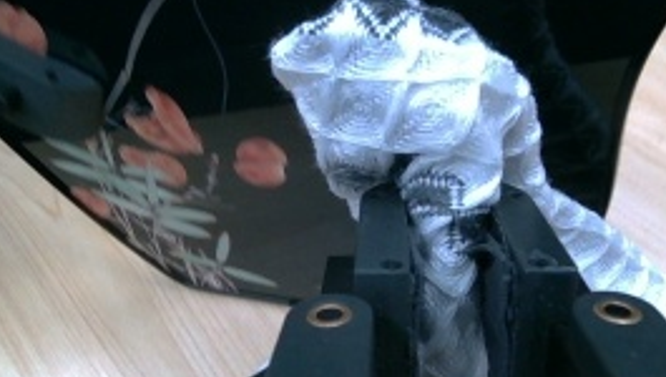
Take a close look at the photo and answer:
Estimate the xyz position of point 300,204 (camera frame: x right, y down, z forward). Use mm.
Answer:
(-9, 5, 166)

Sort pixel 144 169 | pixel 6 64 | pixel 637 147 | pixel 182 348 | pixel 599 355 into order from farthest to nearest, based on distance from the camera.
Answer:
1. pixel 637 147
2. pixel 182 348
3. pixel 144 169
4. pixel 6 64
5. pixel 599 355

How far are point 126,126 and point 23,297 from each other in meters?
0.117

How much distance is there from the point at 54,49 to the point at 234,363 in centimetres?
12.2

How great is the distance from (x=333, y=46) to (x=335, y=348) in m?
0.045

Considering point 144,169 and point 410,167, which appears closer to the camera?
point 410,167

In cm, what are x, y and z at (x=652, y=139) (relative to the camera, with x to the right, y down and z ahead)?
(14.9, -2.3, 23.9)

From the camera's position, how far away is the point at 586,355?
0.060 meters

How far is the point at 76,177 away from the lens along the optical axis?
18.5cm

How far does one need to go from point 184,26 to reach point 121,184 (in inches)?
2.73

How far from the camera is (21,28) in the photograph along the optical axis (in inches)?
5.83

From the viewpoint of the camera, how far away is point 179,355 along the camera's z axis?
0.213 meters

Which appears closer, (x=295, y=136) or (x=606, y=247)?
(x=606, y=247)

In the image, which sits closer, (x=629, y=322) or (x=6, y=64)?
(x=629, y=322)

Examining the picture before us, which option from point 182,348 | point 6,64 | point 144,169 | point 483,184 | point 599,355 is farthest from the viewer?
point 182,348

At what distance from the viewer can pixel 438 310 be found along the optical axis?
0.086 meters

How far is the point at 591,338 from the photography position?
0.060 m

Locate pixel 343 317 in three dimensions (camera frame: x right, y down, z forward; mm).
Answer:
(1, 16, 68)

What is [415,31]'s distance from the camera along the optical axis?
83mm

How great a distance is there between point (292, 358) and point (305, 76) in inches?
1.69

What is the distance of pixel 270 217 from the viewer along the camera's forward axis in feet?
0.573

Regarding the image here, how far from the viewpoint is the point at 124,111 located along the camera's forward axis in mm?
157

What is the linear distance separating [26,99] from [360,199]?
0.107 metres
